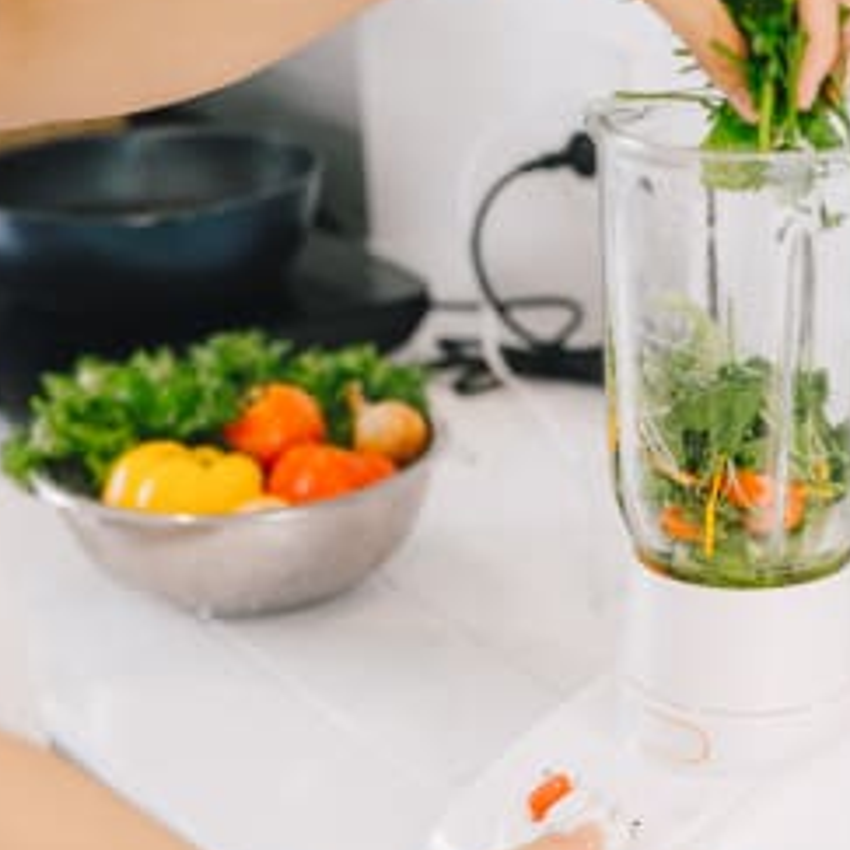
From the lens, the stainless steel bowl at column 250, row 543 is about 178 centimetres away.
Looking at the black frying pan and the blender jar at column 764, row 344, the one further back is the black frying pan.
Comparing the spot at pixel column 813, row 40 with the electrical cord at column 519, row 306, the nearer to the camera is the spot at pixel column 813, row 40.
By my estimate, the spot at pixel column 575, row 767 is 153 centimetres from the camera.
A straight line from the black frying pan at column 141, row 218 to the stainless steel bowl at column 250, row 543 would be 36 centimetres long.
Of the two, the spot at pixel column 89, row 236 and the spot at pixel column 641, row 445, the farther is the spot at pixel column 89, row 236.
